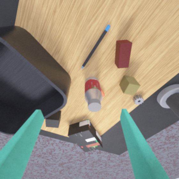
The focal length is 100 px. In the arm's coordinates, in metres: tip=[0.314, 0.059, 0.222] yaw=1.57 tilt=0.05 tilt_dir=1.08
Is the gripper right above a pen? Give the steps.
Pen: at (96, 46)
Going straight down, the gripper lands at: (83, 53)
Gap right in the image ≈ 0.031 m
Gap up in the image ≈ 0.018 m
Image right, in the arm's axes = (cos(yaw), sin(yaw)) = (cos(1.57), sin(1.57)) = (0.001, 1.000)
Image up, in the arm's axes = (-sin(yaw), cos(yaw)) = (-1.000, 0.001)
Move = gap right × image right + gap up × image up = 0.031 × (0.001, 1.000) + 0.018 × (-1.000, 0.001) = (-0.018, 0.031) m
New position = tip + move = (0.314, 0.059) + (-0.018, 0.031) = (0.296, 0.090) m
Distance to move = √((-0.018)² + 0.031²) = 0.036 m
Lined up (within 0.02 m)? 0.036 ≥ 0.02, so no
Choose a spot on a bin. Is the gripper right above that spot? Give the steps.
Bin: at (25, 81)
Going straight down, the gripper lands at: (83, 53)
Gap right in the image ≈ -0.172 m
Gap up in the image ≈ -0.075 m
Image right, in the arm's axes = (cos(yaw), sin(yaw)) = (cos(1.57), sin(1.57)) = (0.001, 1.000)
Image up, in the arm's axes = (-sin(yaw), cos(yaw)) = (-1.000, 0.001)
Move = gap right × image right + gap up × image up = -0.172 × (0.001, 1.000) + (-0.075) × (-1.000, 0.001) = (0.075, -0.172) m
New position = tip + move = (0.314, 0.059) + (0.075, -0.172) = (0.389, -0.113) m
Distance to move = √(0.075² + (-0.172)²) = 0.188 m
Lined up (within 0.02 m)? 0.188 ≥ 0.02, so no
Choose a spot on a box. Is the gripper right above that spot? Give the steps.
Box: at (85, 136)
Going straight down, the gripper lands at: (83, 53)
Gap right in the image ≈ -0.010 m
Gap up in the image ≈ -0.298 m
Image right, in the arm's axes = (cos(yaw), sin(yaw)) = (cos(1.57), sin(1.57)) = (0.001, 1.000)
Image up, in the arm's axes = (-sin(yaw), cos(yaw)) = (-1.000, 0.001)
Move = gap right × image right + gap up × image up = -0.010 × (0.001, 1.000) + (-0.298) × (-1.000, 0.001) = (0.298, -0.010) m
New position = tip + move = (0.314, 0.059) + (0.298, -0.010) = (0.612, 0.049) m
Distance to move = √(0.298² + (-0.010)²) = 0.298 m
Lined up (within 0.02 m)? 0.298 ≥ 0.02, so no
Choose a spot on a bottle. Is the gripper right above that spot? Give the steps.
Bottle: at (93, 94)
Going straight down, the gripper lands at: (83, 53)
Gap right in the image ≈ 0.019 m
Gap up in the image ≈ -0.071 m
Image right, in the arm's axes = (cos(yaw), sin(yaw)) = (cos(1.57), sin(1.57)) = (0.001, 1.000)
Image up, in the arm's axes = (-sin(yaw), cos(yaw)) = (-1.000, 0.001)
Move = gap right × image right + gap up × image up = 0.019 × (0.001, 1.000) + (-0.071) × (-1.000, 0.001) = (0.071, 0.019) m
New position = tip + move = (0.314, 0.059) + (0.071, 0.019) = (0.385, 0.078) m
Distance to move = √(0.071² + 0.019²) = 0.073 m
Lined up (within 0.02 m)? 0.073 ≥ 0.02, so no
